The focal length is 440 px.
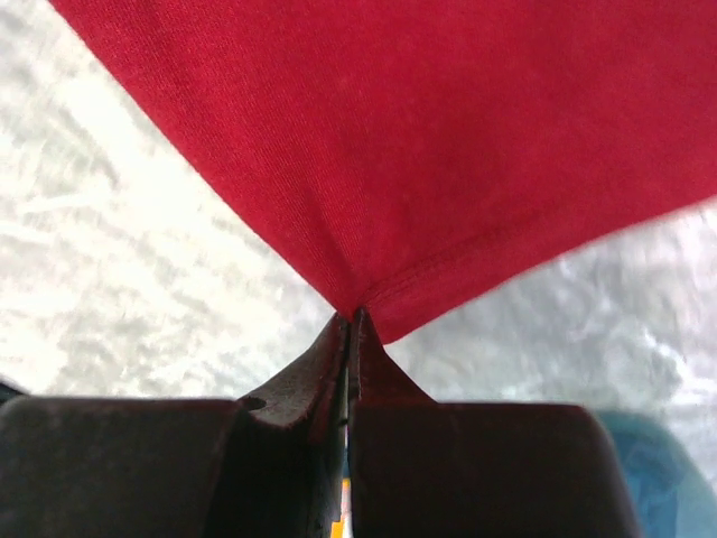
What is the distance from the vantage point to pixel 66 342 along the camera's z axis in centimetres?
20.4

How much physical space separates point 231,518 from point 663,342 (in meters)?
0.209

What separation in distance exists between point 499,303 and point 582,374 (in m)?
0.073

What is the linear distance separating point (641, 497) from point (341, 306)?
23.1 cm

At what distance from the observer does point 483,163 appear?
12.2 cm

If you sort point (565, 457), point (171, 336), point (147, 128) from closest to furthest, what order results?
1. point (565, 457)
2. point (147, 128)
3. point (171, 336)

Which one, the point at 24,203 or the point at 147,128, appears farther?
the point at 24,203

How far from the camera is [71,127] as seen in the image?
12.5cm

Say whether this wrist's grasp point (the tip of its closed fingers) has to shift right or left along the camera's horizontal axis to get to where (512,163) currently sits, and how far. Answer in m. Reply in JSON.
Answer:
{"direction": "right", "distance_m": 0.045}

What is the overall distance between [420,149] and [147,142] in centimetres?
7.9

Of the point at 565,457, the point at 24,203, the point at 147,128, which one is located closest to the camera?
the point at 565,457

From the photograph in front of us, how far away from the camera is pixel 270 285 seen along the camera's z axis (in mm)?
170

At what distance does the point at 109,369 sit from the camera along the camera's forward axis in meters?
0.220

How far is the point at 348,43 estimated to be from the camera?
0.101m

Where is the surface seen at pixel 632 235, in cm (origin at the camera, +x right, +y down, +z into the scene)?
(8.9, -1.0, 14.7)

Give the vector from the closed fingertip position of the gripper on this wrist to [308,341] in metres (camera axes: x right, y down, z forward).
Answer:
(-0.021, 0.015, 0.048)

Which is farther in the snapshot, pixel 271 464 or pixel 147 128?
pixel 147 128

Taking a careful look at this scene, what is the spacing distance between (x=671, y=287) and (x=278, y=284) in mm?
149

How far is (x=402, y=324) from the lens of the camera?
6.22 inches

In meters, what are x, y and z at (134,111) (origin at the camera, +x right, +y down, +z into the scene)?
(-0.064, -0.043, 0.121)

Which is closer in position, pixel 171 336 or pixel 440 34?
pixel 440 34

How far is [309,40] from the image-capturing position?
0.101 m

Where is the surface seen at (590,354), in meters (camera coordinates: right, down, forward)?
(0.101, 0.040, 0.198)

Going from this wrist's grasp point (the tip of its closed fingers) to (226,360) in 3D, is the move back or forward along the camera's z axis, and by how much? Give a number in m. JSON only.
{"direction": "forward", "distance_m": 0.061}

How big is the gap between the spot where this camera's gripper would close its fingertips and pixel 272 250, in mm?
38

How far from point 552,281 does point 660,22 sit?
0.090 meters

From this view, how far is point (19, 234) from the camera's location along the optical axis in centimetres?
15.6
